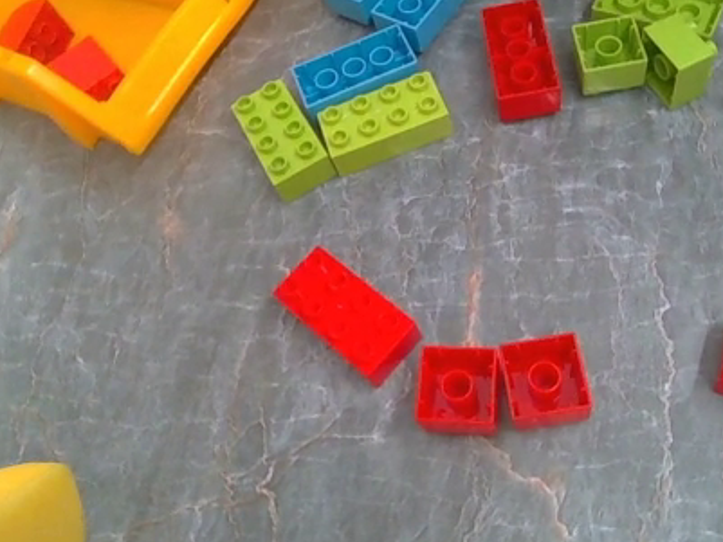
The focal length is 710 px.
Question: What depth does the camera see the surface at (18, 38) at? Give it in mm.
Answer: 437

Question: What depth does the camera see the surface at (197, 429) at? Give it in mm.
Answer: 334

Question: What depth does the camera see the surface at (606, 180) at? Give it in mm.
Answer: 336

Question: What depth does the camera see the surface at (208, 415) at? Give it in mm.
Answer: 336

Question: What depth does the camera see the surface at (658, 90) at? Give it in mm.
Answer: 345

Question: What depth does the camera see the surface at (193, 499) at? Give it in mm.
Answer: 321

